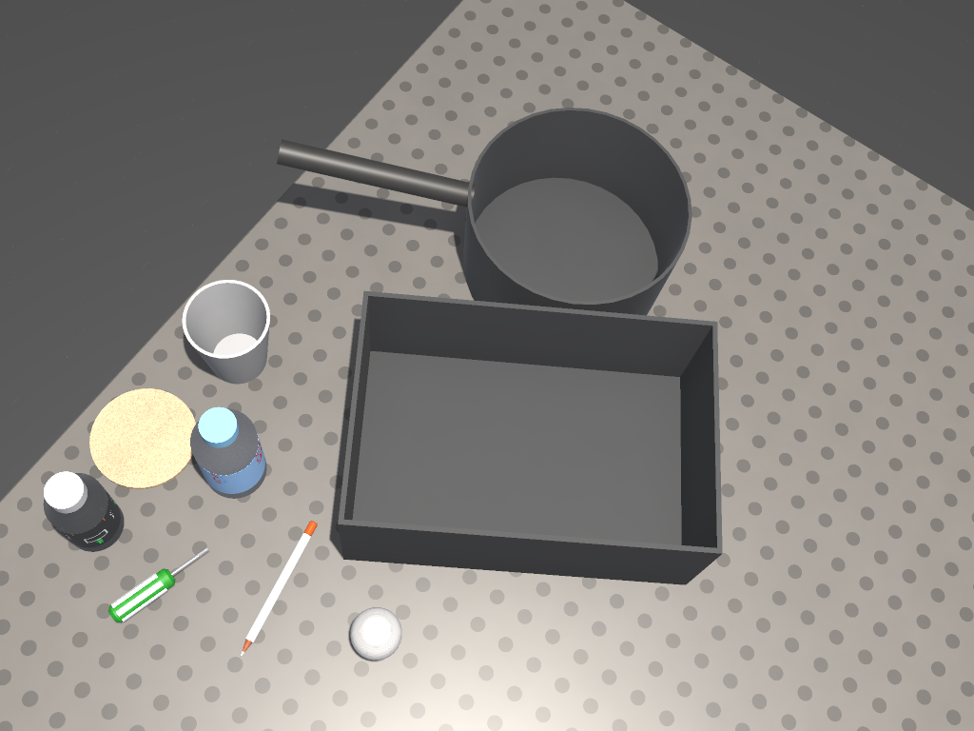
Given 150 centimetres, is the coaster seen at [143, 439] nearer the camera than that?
Yep
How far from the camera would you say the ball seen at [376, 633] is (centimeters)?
Maybe 92 centimetres.
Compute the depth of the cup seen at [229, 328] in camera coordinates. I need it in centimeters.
105 centimetres, roughly.
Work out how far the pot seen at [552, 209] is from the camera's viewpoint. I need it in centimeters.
Estimated at 113 centimetres.
